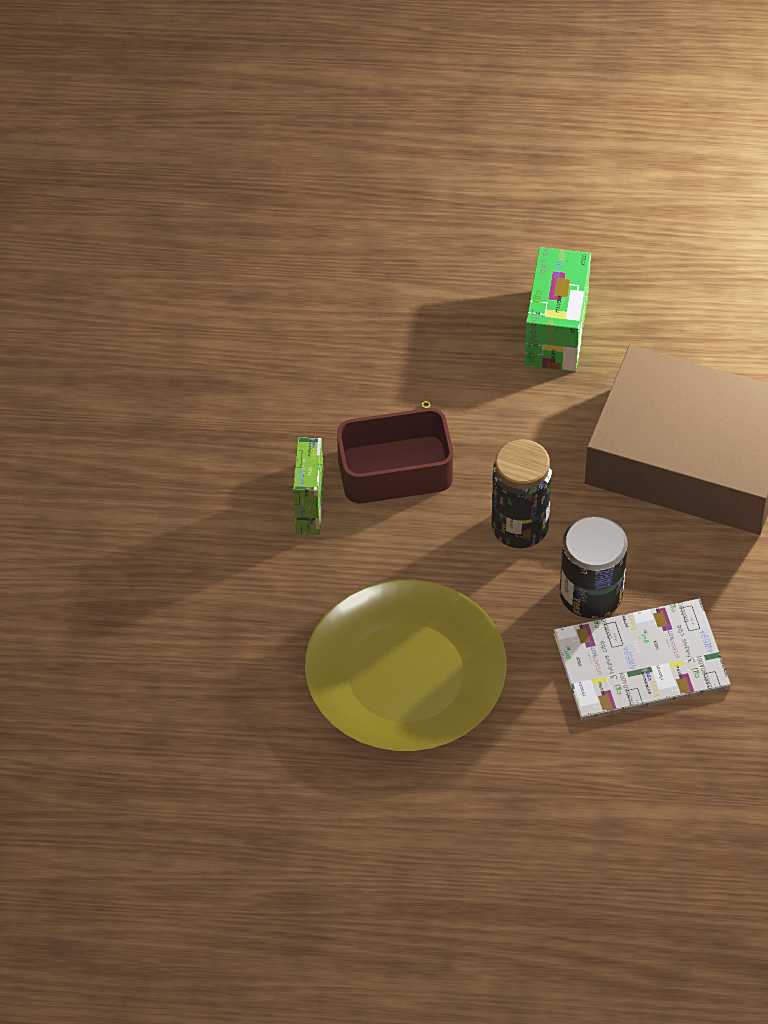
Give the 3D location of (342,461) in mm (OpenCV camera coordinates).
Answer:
(-49, -60, 3569)

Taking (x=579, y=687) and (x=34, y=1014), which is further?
(x=579, y=687)

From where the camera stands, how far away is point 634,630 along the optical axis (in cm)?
348.2

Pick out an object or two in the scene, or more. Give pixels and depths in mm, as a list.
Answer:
- book (641, 659): 3459 mm
- jar (521, 494): 3463 mm

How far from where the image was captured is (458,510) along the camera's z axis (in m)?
3.593

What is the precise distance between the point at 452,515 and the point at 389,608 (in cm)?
15.7

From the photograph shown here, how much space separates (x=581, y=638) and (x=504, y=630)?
0.297ft

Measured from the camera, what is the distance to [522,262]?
12.492ft

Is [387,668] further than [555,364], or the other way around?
[555,364]

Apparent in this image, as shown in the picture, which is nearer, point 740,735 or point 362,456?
point 740,735

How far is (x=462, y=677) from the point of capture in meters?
3.456

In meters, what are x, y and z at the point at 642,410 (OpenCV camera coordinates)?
(0.307, -0.120, 3.578)

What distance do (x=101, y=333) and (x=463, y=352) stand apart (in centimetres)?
45.1

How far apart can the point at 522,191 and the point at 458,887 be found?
100.4cm

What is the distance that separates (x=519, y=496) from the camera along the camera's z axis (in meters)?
3.467

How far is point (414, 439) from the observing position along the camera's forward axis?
3.650 m

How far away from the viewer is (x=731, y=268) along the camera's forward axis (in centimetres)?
379.7

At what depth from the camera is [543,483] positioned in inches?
136.54
